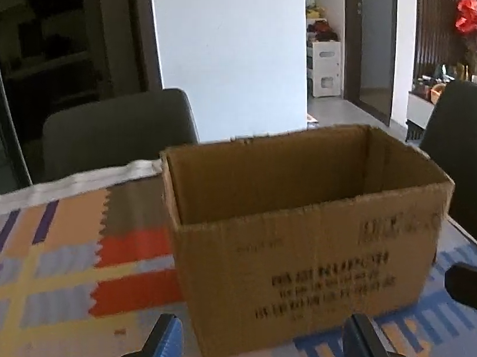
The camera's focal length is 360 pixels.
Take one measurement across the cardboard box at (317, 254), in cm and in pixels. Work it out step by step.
Actual span ≈ 20.2 cm
Edges: (300, 132), (328, 328)
Apparent span = √((328 − 300)² + (328 − 132)²) = 198 px
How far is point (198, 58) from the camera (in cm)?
128.3
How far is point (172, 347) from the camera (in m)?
0.105
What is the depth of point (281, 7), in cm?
124.0
